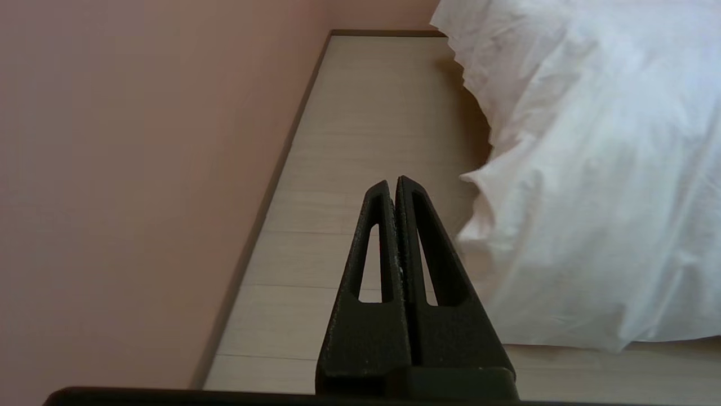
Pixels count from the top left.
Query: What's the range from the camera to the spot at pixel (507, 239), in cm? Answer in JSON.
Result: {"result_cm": 57.2}
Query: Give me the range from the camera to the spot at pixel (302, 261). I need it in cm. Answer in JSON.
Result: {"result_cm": 100.7}
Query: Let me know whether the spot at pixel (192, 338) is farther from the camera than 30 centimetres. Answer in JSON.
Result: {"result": true}
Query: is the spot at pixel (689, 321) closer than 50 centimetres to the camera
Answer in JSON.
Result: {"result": false}
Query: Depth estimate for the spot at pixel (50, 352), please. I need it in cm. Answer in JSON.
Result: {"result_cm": 39.4}
